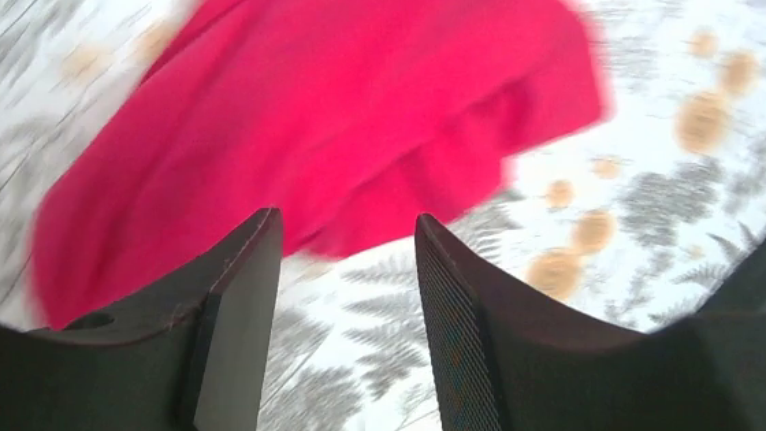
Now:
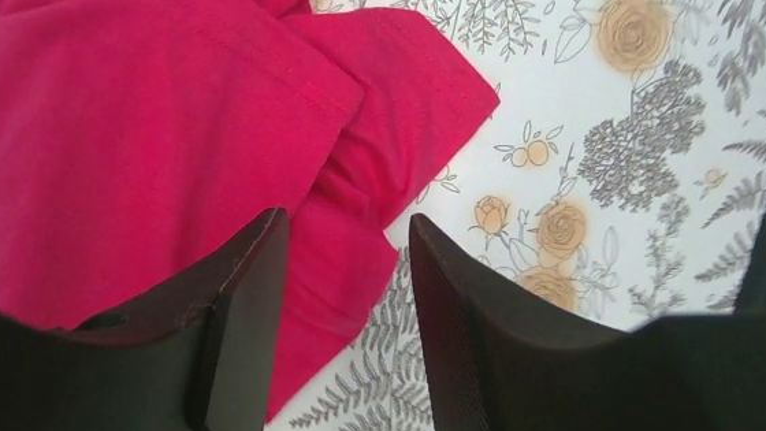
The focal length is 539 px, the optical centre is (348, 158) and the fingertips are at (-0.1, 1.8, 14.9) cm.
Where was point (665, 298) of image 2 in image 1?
[625, 320]
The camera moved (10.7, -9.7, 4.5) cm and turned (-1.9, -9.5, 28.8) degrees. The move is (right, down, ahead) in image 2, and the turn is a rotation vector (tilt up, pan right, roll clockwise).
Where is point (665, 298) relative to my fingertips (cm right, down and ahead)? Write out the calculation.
Same point in image 1: (625, 320)
Lens distortion: small
Without the rotation = (625, 320) rotated by (1.9, 9.5, -28.8) degrees = (791, 126)
Parallax in y = 126 - 298 = -172 px
Pixels from centre = 126 - 158 = -32 px
Depth = (focal length * move down - pixels from centre * move ahead) / parallax = (539 * (-9.7) - (-32) * 4.5) / (-172) = (-5228.3 - (-144)) / (-172) = -5084.3 / (-172) = 29.6 cm
Right of the camera ~ 17.6 cm
Down from the camera ~ 7.8 cm
Offset = (right, down, depth) - fingertips = (17.6, 7.8, 29.6) - (-0.1, 1.8, 14.9) = (17.7, 6.0, 14.7) cm
Between the fingers? no
